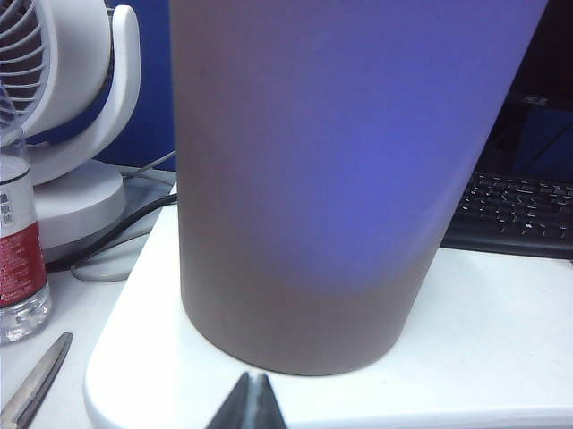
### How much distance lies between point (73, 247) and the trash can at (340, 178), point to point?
0.318 m.

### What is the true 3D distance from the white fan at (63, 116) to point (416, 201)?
0.320 m.

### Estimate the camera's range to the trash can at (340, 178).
0.176 m.

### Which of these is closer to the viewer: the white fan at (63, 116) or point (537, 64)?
The white fan at (63, 116).

